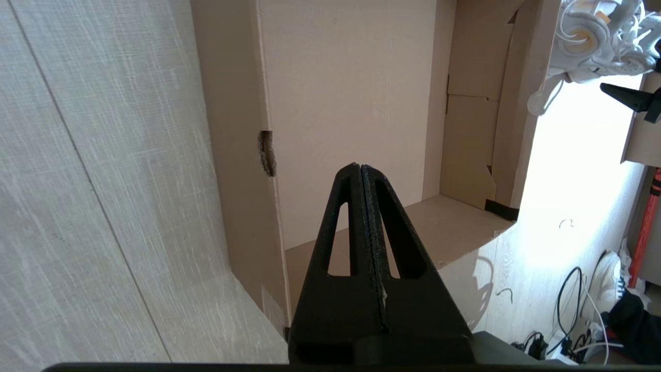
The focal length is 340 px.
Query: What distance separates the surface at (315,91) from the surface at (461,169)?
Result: 21.3 cm
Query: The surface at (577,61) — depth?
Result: 38.2 cm
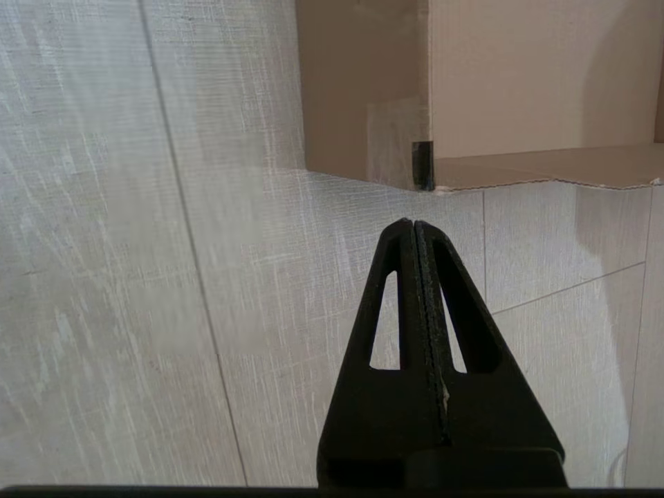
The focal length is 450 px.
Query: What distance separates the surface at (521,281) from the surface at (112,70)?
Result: 27.7 cm
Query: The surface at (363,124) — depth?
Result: 18.0 cm
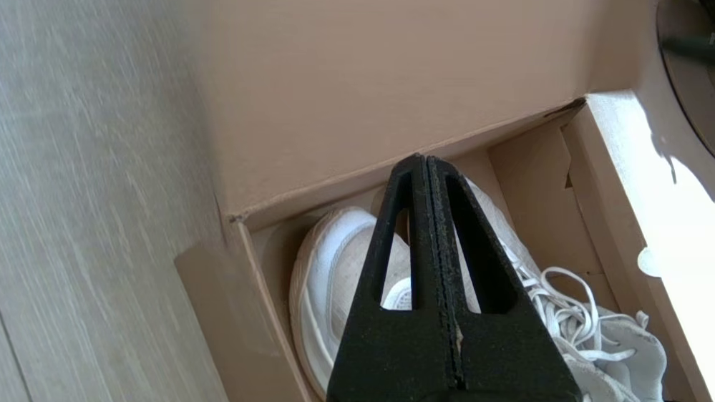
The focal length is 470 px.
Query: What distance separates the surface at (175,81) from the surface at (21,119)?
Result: 8.4 cm
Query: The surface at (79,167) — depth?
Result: 26.8 cm
